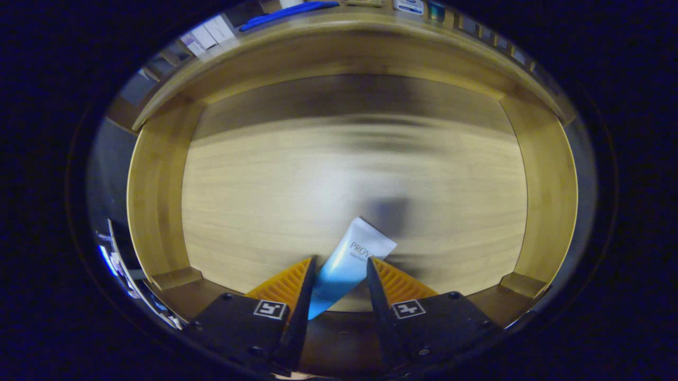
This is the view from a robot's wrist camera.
* **nearer item, point x=381, y=208 vs point x=258, y=82:** point x=381, y=208
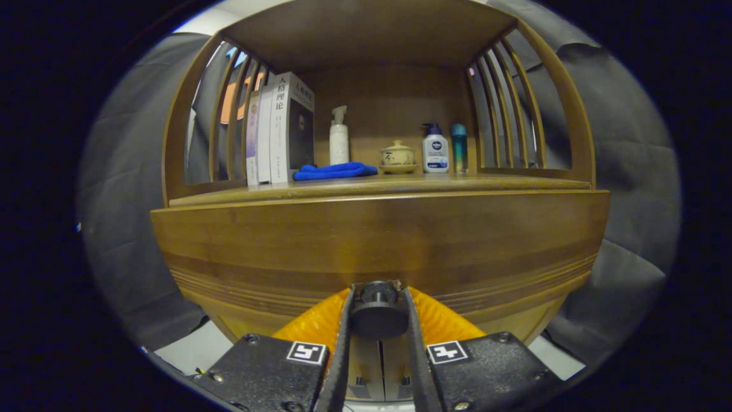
* **nearer item, point x=306, y=91 vs point x=223, y=277:** point x=223, y=277
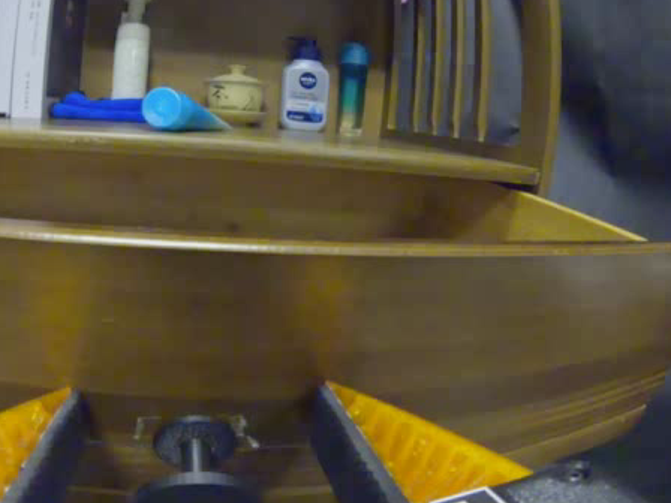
* **nearer item, point x=99, y=24 vs point x=526, y=3:** point x=526, y=3
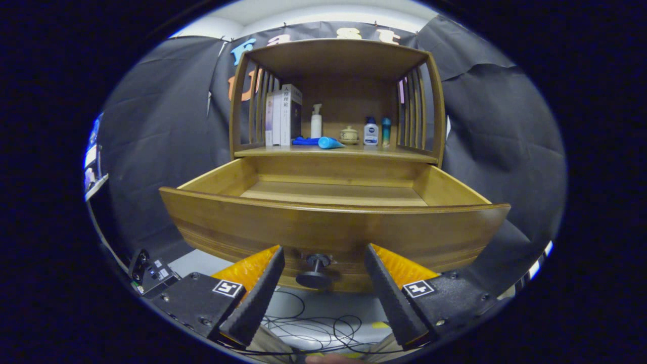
* **nearer item, point x=385, y=272 vs point x=277, y=153:** point x=385, y=272
